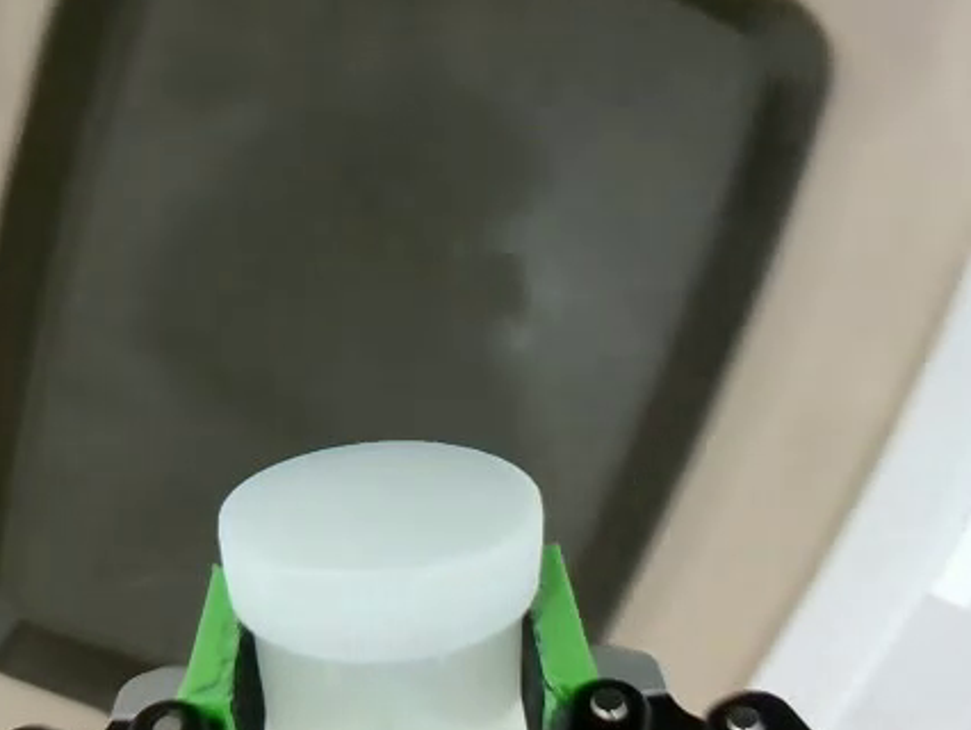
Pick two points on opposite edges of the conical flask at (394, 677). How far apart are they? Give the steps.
True size ~ 4.1 cm
Edge pixels: (262, 679), (517, 677)
Size in pixels = sqrt((517 - 262)**2 + (679 - 677)**2) = 255 px
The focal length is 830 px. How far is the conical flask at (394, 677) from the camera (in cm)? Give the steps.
Distance = focal length * true size / size in pixels = 830 * 4.1 / 255 = 13.3 cm
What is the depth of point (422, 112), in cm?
30.3
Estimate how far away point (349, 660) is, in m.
0.12
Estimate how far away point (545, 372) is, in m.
0.34
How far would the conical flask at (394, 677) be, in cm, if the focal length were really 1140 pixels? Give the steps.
Distance = focal length * true size / size in pixels = 1140 * 4.1 / 255 = 18.3 cm
